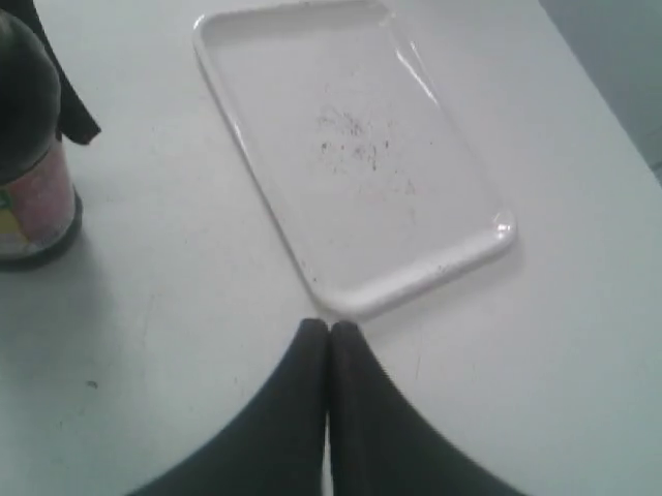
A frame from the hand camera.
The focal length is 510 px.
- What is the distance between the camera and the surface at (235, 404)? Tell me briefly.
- From the lens, the surface at (235, 404) is about 30.5cm away.
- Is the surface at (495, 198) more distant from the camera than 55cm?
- no
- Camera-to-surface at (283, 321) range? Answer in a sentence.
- The distance between the lens and the surface at (283, 321) is 33.3cm.
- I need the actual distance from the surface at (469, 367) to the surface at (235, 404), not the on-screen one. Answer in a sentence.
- The distance from the surface at (469, 367) to the surface at (235, 404) is 16.5cm.
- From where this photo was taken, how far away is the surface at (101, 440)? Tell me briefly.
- Measured from the camera, the surface at (101, 440) is 27.6cm away.
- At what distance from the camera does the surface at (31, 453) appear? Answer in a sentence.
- The camera sees the surface at (31, 453) at a depth of 26.4cm.
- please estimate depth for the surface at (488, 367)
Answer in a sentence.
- The camera sees the surface at (488, 367) at a depth of 36.7cm.
